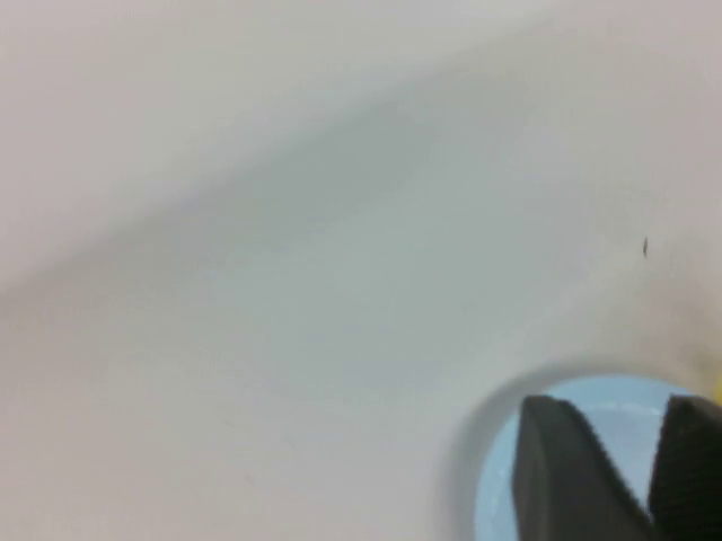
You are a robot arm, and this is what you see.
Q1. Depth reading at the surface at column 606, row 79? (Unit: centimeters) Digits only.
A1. 57.1

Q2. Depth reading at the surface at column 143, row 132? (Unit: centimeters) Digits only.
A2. 46.7

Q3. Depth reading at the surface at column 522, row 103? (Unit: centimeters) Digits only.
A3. 55.7

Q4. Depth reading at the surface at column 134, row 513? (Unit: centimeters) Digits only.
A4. 38.6

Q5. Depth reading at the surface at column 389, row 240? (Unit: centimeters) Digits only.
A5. 47.7

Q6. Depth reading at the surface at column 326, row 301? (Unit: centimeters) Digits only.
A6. 45.2

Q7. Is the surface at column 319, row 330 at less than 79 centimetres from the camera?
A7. yes

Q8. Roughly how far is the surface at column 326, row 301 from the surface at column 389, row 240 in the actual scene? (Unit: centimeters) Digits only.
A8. 6.5

